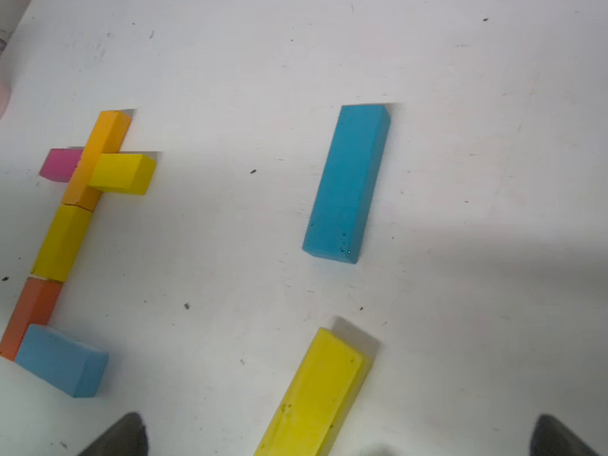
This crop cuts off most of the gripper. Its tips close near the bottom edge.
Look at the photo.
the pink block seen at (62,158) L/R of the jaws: left
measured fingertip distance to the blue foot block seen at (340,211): 13.2cm
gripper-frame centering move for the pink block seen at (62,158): left by 26.8cm; down by 3.4cm
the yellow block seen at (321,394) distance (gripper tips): 9.6cm
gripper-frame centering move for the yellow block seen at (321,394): left by 0.5cm; down by 6.7cm
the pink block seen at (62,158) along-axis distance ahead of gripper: 30.1cm
